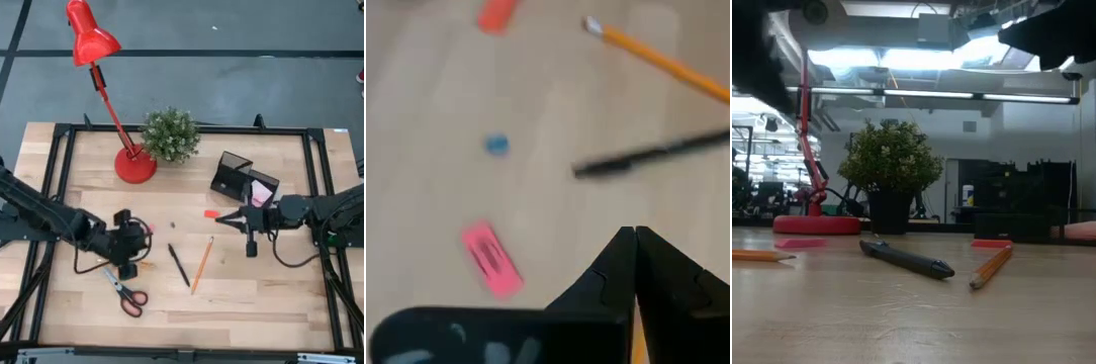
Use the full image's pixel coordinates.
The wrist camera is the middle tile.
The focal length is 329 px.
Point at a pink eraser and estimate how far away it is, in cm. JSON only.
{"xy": [491, 260], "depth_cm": 21.3}
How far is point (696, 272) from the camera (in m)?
0.072
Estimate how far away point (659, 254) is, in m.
0.082
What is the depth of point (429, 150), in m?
0.243
